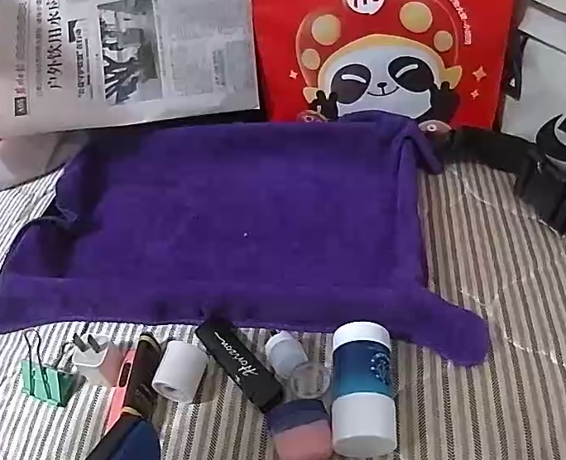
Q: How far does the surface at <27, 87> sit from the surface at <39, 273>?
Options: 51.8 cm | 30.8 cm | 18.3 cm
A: 18.3 cm
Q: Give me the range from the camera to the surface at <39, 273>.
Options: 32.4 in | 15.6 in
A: 15.6 in
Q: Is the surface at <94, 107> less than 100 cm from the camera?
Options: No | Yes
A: Yes
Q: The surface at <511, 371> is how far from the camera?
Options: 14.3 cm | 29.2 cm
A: 29.2 cm
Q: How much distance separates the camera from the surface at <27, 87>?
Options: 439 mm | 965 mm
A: 439 mm
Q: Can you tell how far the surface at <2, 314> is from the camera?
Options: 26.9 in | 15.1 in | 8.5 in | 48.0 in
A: 15.1 in
